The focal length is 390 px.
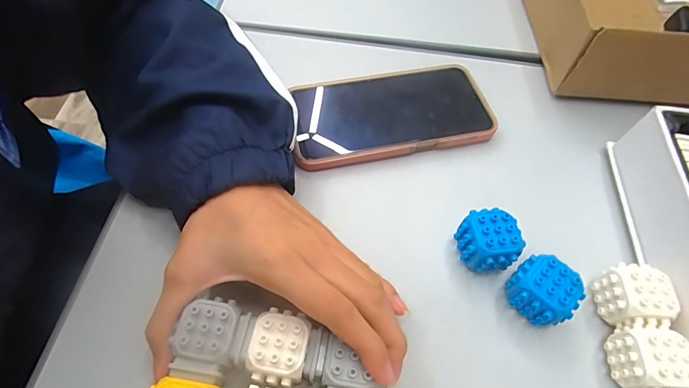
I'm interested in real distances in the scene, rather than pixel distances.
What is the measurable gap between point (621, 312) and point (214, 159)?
0.864ft

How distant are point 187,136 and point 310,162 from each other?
9.0 centimetres

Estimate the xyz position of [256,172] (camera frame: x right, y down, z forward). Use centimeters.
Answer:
(-5.4, -1.3, 23.9)

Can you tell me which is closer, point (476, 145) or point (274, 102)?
point (274, 102)

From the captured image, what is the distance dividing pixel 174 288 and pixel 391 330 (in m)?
0.12

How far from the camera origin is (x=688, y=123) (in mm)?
274

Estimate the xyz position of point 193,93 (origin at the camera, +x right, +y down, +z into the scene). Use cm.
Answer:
(-10.1, -6.7, 25.9)

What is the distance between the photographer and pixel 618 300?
9.22 inches

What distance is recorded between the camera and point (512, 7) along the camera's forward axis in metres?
0.49

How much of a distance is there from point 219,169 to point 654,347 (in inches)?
10.50

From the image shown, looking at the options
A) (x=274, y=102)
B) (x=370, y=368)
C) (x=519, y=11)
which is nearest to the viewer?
(x=370, y=368)

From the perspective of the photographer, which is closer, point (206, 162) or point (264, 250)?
point (264, 250)

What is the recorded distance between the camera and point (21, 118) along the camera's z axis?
288 mm

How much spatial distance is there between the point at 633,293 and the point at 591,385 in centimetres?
6.1

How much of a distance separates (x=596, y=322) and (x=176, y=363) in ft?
0.85

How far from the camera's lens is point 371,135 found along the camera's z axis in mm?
327

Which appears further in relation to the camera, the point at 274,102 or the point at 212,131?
the point at 274,102

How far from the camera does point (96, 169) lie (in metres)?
0.45

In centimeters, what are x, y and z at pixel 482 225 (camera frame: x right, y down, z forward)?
(8.8, 2.0, 24.7)

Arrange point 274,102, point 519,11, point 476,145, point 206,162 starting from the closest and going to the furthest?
1. point 206,162
2. point 274,102
3. point 476,145
4. point 519,11

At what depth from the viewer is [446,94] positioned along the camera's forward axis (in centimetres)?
33.4

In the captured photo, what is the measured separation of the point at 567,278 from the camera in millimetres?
232

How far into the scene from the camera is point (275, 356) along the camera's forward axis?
0.20 m
